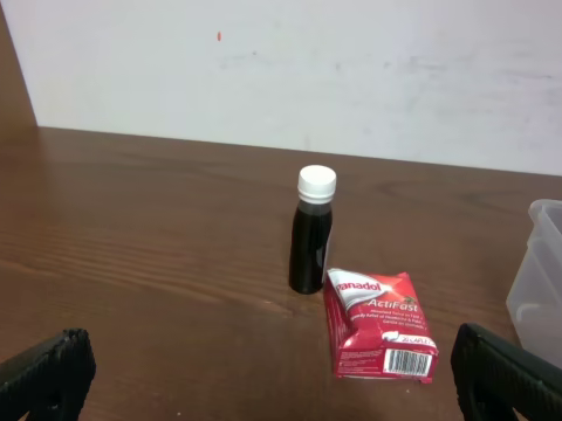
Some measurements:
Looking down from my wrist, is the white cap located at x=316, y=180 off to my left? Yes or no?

no

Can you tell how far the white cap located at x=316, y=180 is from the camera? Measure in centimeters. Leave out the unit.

30

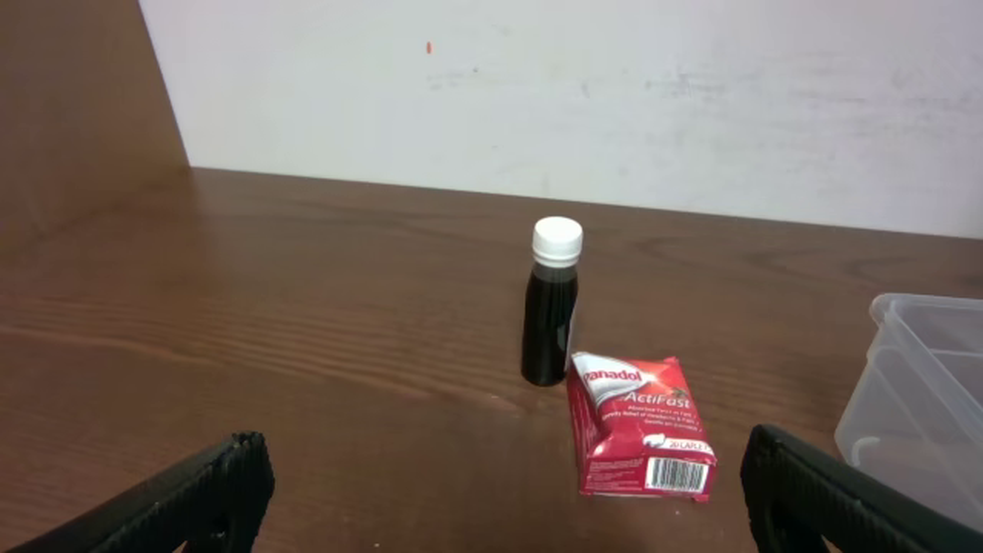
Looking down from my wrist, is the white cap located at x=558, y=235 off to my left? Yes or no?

no

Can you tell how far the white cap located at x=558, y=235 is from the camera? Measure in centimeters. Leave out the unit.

30

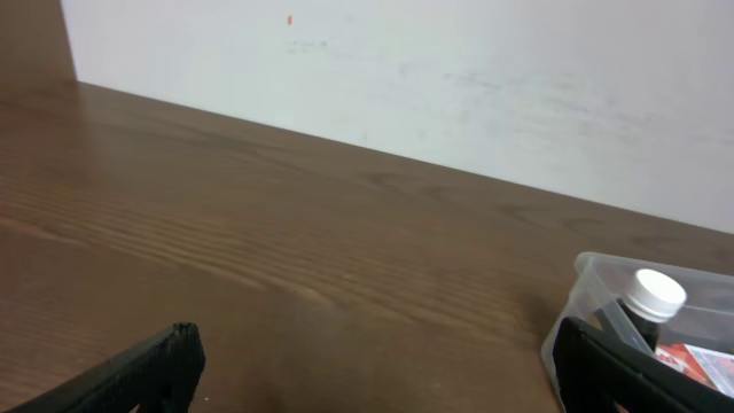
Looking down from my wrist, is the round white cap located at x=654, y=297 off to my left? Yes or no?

no

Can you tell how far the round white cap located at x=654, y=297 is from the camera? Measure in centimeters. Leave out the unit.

23

